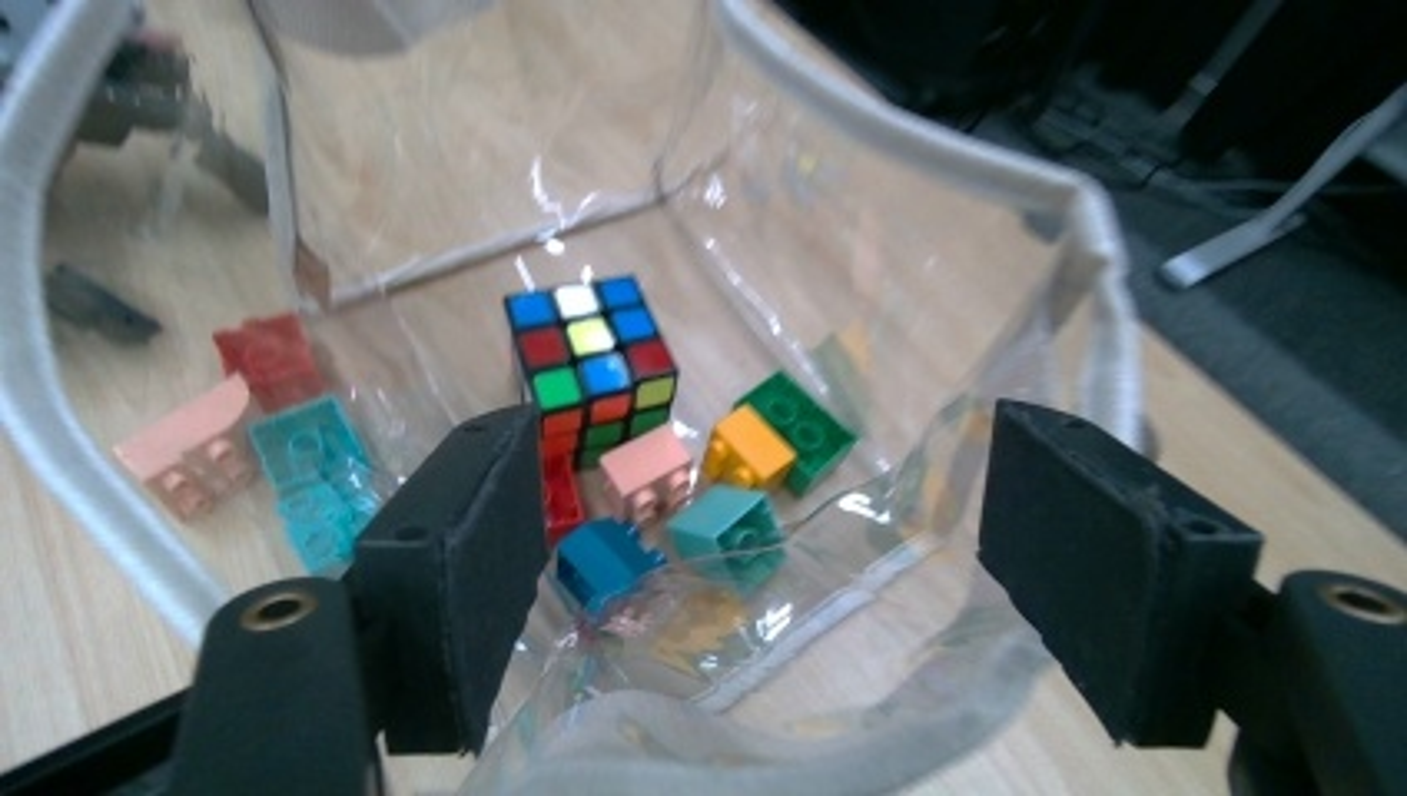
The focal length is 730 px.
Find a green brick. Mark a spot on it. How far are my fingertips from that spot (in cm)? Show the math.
Where the fingertips would meet: at (759, 440), depth ~ 11.2 cm
Green brick: at (824, 439), depth ~ 31.7 cm
Forward = object depth - fingertip depth = 31.7 - 11.2 = 20.5 cm
Right of the fingertips ~ 4.4 cm
Down from the fingertips ~ 1.2 cm
Straight-line distance = sqrt(forward**2 + right**2 + down**2) = sqrt(20.5**2 + 4.4**2 + 1.2**2) = 21.0 cm
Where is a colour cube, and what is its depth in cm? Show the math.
Location: (598, 369)
Edges: (575, 285), (617, 442)
Apparent size = sqrt((617 - 575)**2 + (442 - 285)**2) = 163 px
Physical size ~ 6.5 cm
Distance from the camera = focal length * physical size / apparent size = 730 * 6.5 / 163 = 29.1 cm
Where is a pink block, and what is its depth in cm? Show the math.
Location: (648, 465)
Edges: (607, 499), (687, 459)
Apparent size = sqrt((687 - 607)**2 + (499 - 459)**2) = 89 px
Physical size ~ 3.5 cm
Distance from the camera = focal length * physical size / apparent size = 730 * 3.5 / 89 = 28.7 cm
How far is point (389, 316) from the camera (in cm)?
33.8
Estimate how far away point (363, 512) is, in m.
0.261
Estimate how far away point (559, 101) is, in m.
0.449
